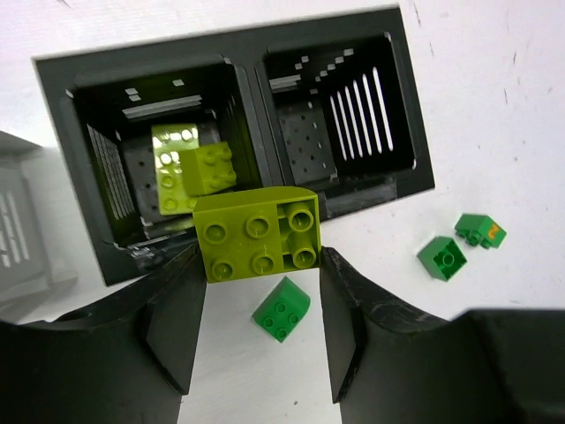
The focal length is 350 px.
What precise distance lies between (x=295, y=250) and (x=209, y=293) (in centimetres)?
18.8

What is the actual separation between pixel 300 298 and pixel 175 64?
21.9 cm

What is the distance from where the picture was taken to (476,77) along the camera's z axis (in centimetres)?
36.4

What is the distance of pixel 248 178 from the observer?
20.6 cm

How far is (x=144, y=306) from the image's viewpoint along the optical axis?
82mm

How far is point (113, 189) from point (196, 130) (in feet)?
0.286

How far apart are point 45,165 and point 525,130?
0.477m

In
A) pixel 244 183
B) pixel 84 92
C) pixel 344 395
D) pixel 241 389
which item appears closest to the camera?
pixel 344 395

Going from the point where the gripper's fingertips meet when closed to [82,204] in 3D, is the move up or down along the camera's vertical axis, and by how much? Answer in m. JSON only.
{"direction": "up", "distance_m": 0.022}

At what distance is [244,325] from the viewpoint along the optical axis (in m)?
0.313

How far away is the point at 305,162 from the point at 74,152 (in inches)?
7.16

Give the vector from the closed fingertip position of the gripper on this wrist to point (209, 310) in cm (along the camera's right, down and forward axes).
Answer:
(-5.3, 6.7, 15.5)

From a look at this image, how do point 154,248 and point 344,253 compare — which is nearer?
point 154,248

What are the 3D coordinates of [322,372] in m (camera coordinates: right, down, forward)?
(0.045, 0.151, 0.332)

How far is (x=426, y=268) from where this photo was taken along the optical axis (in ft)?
1.163

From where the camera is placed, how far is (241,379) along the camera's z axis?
0.315 meters

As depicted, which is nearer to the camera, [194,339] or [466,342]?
[466,342]

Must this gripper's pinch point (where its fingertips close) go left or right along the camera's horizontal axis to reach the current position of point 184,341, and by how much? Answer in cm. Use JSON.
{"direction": "left", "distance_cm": 2.4}

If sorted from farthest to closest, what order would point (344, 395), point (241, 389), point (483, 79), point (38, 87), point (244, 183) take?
point (483, 79) → point (241, 389) → point (38, 87) → point (244, 183) → point (344, 395)

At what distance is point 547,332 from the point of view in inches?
1.27

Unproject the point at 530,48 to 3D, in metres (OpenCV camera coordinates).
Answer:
(0.282, -0.185, 0.380)

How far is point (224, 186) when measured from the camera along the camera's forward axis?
0.811ft

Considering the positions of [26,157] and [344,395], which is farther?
[26,157]

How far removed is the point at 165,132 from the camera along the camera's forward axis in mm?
245

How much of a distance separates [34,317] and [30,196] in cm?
9.5

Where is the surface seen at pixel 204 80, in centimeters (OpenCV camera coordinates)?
(-3.9, -7.3, 18.8)

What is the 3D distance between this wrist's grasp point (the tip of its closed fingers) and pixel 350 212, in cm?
6.7
